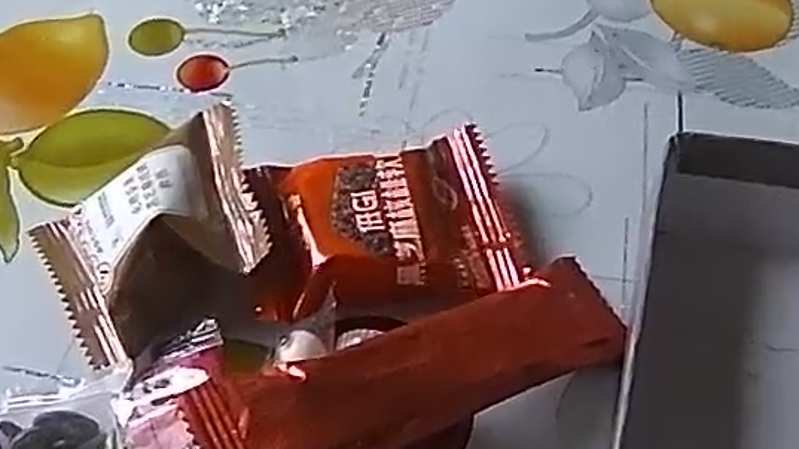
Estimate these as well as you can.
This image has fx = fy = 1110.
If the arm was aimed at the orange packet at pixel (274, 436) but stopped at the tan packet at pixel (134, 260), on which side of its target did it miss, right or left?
Left.

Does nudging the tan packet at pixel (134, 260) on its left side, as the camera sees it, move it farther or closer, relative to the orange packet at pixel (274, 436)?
Closer.

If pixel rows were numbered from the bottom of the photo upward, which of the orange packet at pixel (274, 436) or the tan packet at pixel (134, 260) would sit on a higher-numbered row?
The tan packet.

